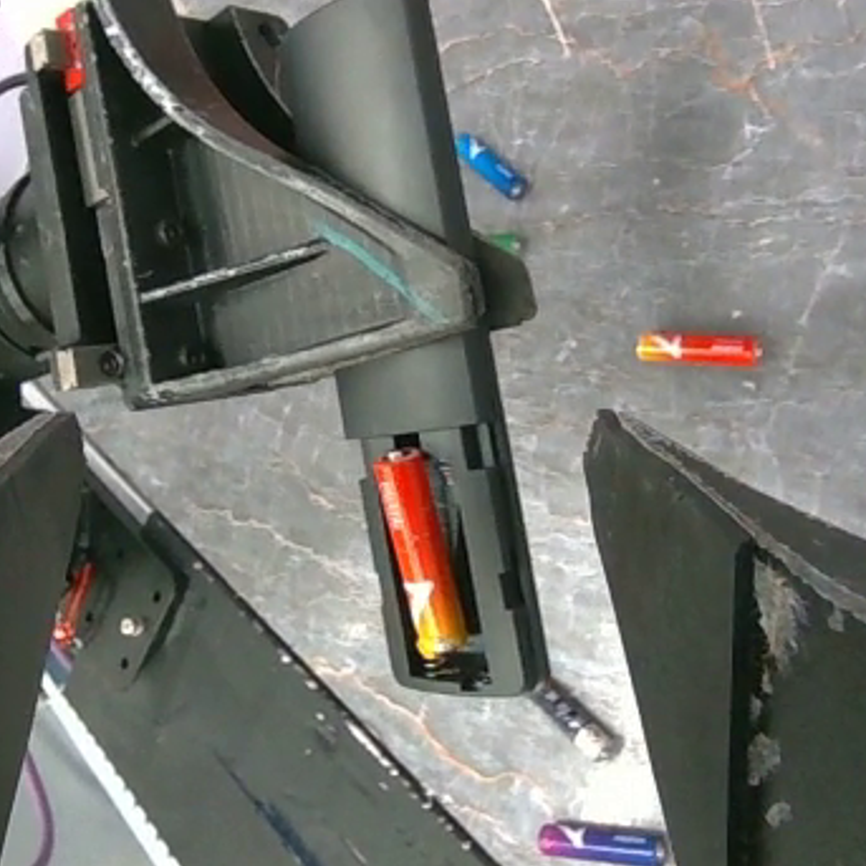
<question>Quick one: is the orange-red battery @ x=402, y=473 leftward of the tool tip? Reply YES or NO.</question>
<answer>NO</answer>
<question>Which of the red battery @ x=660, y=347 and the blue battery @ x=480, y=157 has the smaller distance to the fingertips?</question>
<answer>the red battery</answer>
